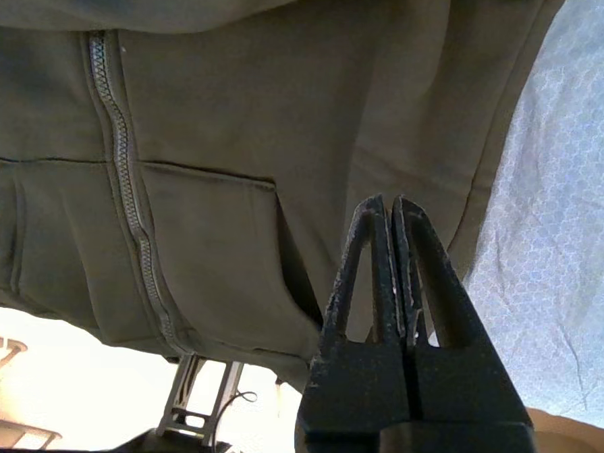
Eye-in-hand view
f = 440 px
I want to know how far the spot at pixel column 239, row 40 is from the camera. About 21.9 centimeters.
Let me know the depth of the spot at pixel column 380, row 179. About 22.3 centimeters.
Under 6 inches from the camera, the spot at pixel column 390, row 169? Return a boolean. False
